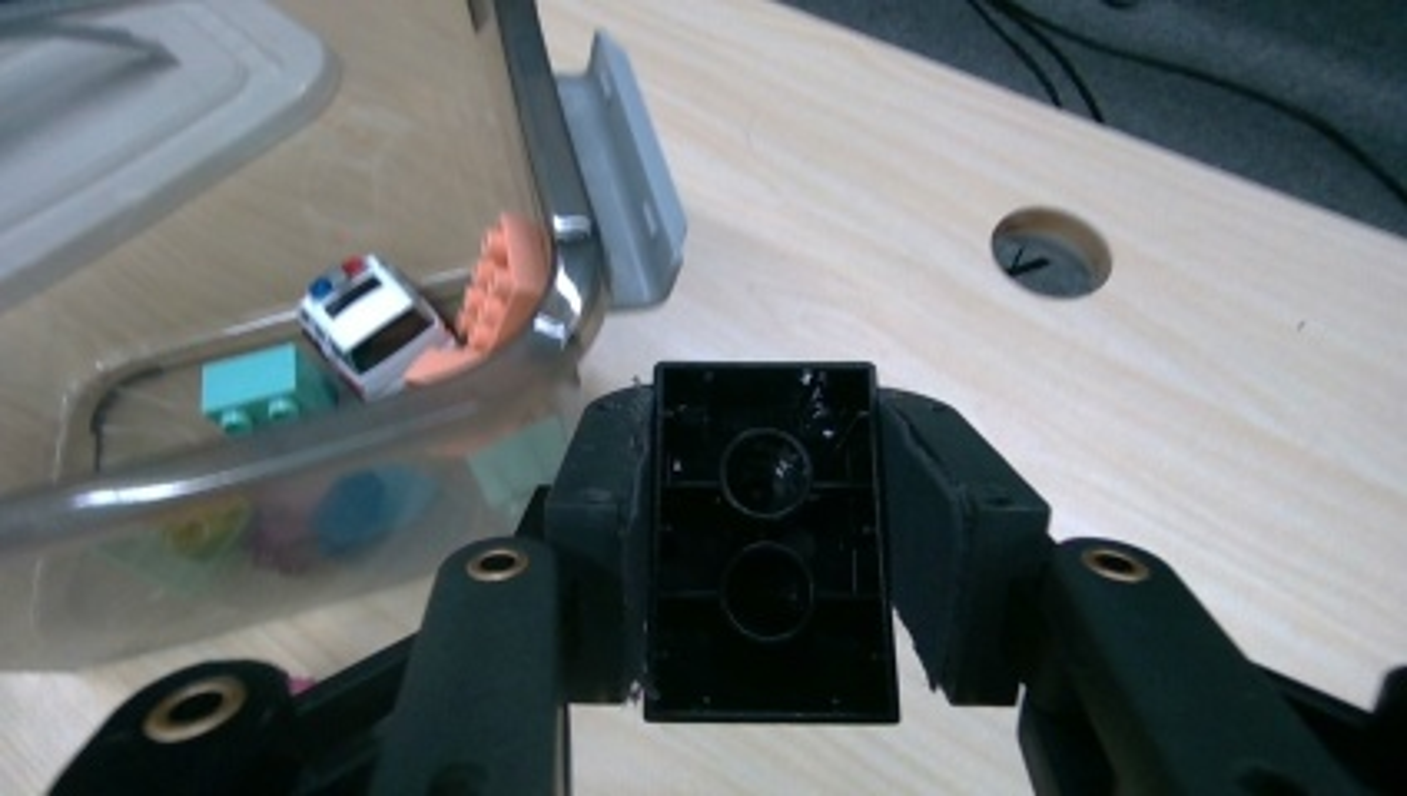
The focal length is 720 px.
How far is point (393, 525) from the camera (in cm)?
19.7
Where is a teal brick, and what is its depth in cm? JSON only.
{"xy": [267, 386], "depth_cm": 24.3}
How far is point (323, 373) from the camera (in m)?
0.278
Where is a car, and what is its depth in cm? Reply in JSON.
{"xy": [370, 320], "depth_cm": 24.5}
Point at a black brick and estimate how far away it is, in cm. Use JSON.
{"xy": [768, 538], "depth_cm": 9.8}
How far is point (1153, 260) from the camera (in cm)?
30.1
